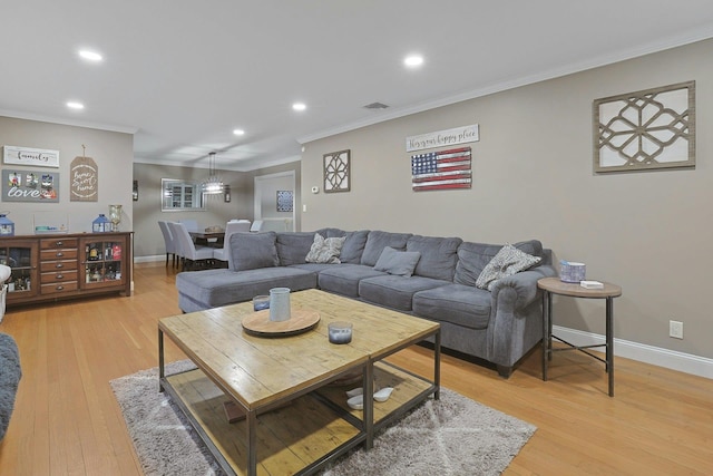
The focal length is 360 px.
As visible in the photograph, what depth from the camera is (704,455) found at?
1660 mm

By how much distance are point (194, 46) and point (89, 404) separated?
246 centimetres

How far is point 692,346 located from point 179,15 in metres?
4.05

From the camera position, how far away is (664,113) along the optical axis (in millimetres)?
2547

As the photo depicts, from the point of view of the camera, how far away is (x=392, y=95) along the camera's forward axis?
12.3ft

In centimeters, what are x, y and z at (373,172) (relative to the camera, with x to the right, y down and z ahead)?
(23, -86, 468)

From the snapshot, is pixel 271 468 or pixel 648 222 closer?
pixel 271 468

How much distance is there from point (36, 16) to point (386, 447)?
10.5ft

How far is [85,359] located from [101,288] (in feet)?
7.37

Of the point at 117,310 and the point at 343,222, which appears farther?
the point at 343,222

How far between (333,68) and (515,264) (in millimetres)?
2208

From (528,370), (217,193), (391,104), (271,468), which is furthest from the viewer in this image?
(217,193)

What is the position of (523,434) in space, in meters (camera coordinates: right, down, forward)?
(0.83, 0.98, 1.79)

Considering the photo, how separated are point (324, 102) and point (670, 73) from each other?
9.76 feet

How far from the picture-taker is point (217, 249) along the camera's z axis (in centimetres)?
675

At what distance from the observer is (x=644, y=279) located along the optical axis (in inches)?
105

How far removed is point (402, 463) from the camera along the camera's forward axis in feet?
5.14

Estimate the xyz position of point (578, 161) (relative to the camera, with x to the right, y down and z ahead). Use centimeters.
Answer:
(182, -63, 294)

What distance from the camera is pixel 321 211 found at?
5578 mm

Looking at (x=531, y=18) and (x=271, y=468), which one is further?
(x=531, y=18)

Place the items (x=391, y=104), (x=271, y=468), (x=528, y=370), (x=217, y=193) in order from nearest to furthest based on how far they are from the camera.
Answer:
(x=271, y=468) < (x=528, y=370) < (x=391, y=104) < (x=217, y=193)

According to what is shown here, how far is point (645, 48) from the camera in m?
2.60

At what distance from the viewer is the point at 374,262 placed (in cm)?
412
